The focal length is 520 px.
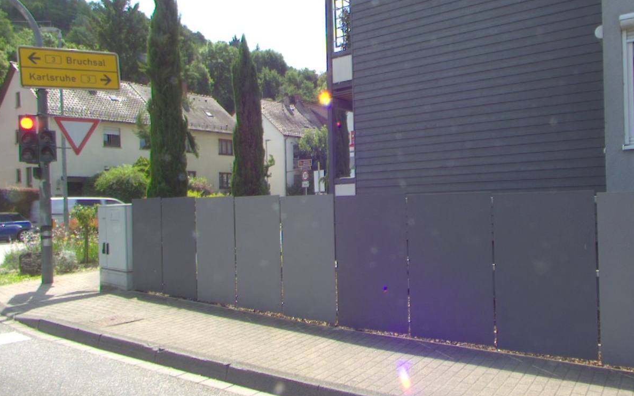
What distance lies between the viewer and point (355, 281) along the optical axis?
572 cm

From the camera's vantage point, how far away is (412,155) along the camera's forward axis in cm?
890

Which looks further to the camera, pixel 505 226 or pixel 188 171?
pixel 188 171

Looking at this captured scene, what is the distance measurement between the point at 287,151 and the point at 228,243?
4512 centimetres

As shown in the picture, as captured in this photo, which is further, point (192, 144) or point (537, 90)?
point (192, 144)

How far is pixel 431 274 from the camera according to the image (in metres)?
5.18

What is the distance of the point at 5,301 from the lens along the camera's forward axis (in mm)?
8569

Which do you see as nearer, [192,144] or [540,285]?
[540,285]

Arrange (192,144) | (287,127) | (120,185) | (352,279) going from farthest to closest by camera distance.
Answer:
(287,127), (120,185), (192,144), (352,279)

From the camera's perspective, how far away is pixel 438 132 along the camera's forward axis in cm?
856

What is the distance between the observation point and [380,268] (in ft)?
18.1

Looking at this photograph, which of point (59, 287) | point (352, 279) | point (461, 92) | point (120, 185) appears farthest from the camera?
point (120, 185)

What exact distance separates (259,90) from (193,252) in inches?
219

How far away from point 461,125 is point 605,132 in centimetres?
214

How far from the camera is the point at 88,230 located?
1358 cm

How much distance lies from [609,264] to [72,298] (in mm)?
7508

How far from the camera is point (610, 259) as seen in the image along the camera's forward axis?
4233 mm

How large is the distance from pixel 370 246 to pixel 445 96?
388 cm

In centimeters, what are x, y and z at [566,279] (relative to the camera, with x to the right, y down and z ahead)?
(218, 68, 441)

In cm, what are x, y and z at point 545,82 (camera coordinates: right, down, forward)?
(336, -162, 748)

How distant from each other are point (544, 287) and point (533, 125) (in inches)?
150

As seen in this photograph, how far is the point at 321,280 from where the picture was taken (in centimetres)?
598

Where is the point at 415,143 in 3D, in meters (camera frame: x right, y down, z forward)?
(1.69, -0.89, 8.83)
